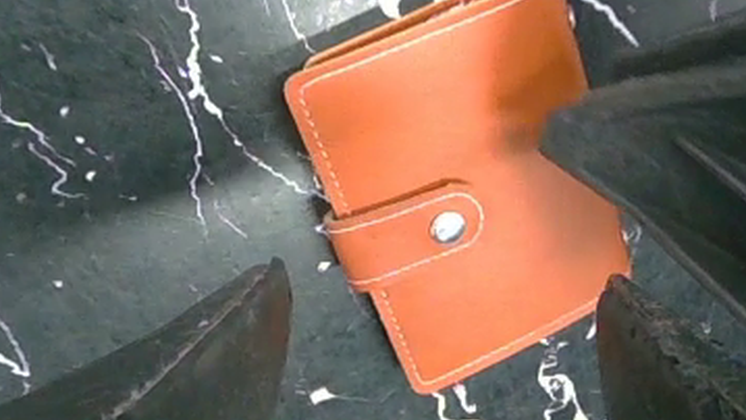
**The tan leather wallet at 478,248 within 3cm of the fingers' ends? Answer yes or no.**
No.

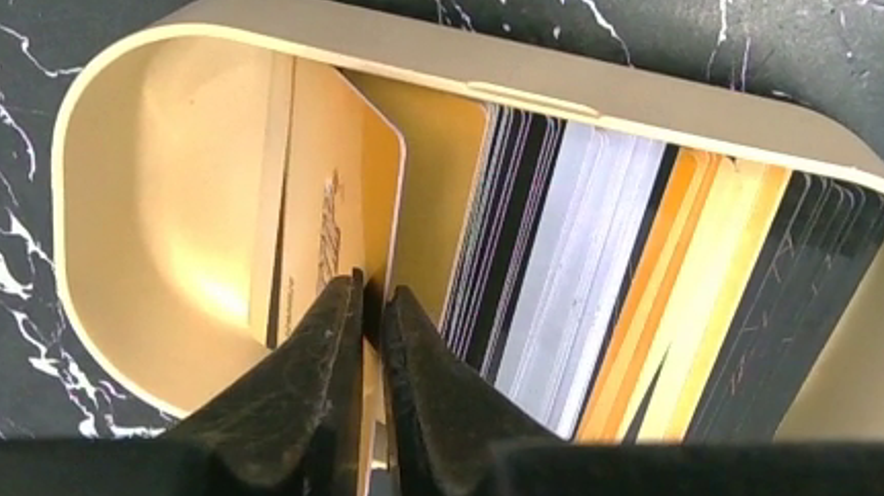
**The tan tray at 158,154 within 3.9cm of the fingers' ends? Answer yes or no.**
No.

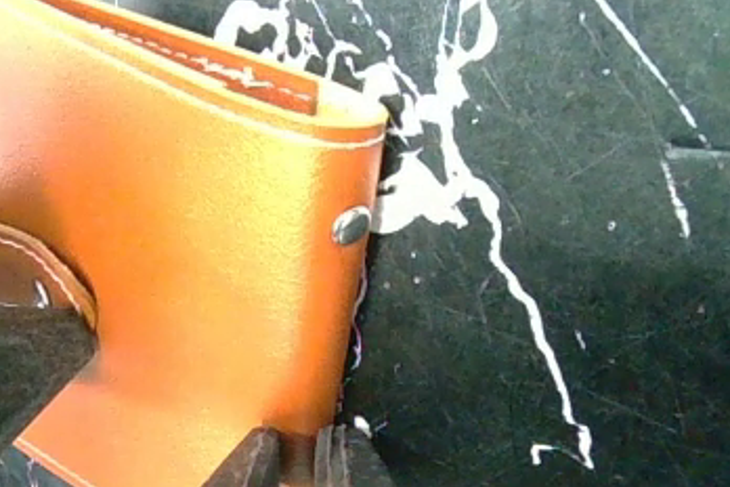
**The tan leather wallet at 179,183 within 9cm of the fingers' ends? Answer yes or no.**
Yes.

